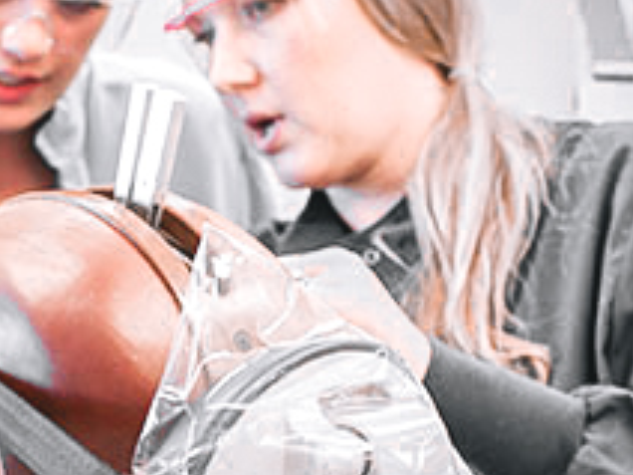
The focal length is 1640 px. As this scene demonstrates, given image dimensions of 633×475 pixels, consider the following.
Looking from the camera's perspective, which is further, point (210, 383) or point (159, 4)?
point (159, 4)

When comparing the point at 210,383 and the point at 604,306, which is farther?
the point at 604,306

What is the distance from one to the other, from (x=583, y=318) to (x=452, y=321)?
0.10 metres

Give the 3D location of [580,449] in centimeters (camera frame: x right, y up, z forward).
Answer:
(17, -14, 111)

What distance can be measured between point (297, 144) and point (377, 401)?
398 millimetres

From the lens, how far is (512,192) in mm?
1272

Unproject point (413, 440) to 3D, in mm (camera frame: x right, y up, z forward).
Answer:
(51, -108, 880)

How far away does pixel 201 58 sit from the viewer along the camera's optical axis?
1.23 m

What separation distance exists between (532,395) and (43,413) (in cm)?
34

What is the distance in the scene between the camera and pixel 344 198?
1270 millimetres

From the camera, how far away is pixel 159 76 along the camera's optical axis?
124 cm

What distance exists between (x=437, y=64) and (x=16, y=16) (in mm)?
324

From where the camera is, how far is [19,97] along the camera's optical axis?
3.98ft

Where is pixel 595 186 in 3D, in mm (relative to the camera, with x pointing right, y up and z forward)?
(210, 39, 1272)

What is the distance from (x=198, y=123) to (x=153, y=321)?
1.32 feet

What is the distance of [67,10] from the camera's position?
1.18 metres

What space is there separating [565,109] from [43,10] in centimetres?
43

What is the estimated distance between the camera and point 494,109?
4.23 ft

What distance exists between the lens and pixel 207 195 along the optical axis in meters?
1.27

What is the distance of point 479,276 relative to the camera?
1.25 m

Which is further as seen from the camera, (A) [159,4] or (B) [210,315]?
(A) [159,4]
